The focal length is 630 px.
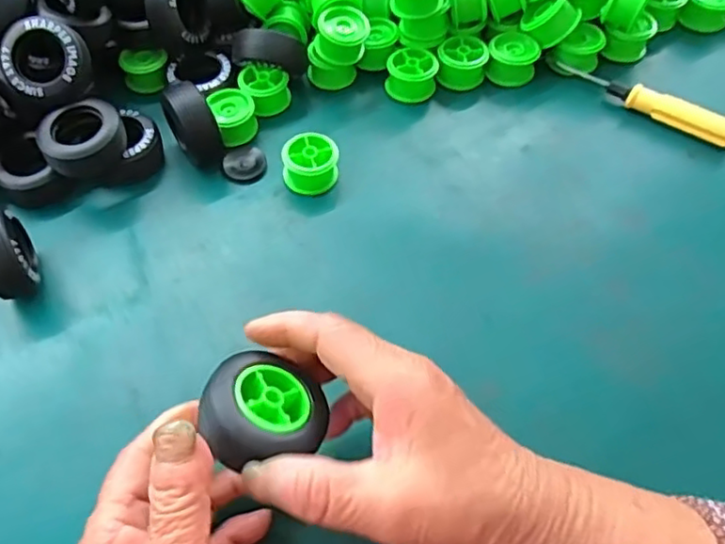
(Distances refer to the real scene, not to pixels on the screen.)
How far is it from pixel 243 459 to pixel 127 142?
235 millimetres

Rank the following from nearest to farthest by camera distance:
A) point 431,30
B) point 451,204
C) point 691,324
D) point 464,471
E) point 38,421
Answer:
1. point 464,471
2. point 38,421
3. point 691,324
4. point 451,204
5. point 431,30

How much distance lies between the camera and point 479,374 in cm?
32.9

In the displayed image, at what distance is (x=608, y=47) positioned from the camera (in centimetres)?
45.5

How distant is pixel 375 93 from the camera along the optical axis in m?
0.44

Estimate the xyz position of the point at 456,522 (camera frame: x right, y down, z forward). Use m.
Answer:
(0.030, 0.083, 0.214)

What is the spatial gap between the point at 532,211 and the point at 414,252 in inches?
3.06

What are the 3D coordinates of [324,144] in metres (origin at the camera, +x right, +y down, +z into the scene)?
(-0.024, -0.078, 0.385)

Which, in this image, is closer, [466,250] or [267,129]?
[466,250]

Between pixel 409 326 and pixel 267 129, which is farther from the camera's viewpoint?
pixel 267 129

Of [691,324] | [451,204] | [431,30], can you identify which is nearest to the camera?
[691,324]

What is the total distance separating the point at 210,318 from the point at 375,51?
0.743 feet

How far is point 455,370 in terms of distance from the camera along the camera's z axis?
331mm

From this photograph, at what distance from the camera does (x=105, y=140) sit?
0.36 metres

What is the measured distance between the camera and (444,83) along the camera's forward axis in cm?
44.4

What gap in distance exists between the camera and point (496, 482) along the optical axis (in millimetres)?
221

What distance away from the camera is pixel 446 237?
1.231 ft

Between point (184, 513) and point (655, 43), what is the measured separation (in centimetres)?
46.2

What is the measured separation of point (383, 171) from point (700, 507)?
240 millimetres

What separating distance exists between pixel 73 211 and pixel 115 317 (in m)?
0.09

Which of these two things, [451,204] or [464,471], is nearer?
[464,471]

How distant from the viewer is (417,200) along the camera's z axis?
39.1cm

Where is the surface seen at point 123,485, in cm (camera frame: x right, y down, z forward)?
(-9.2, 8.2, 23.5)
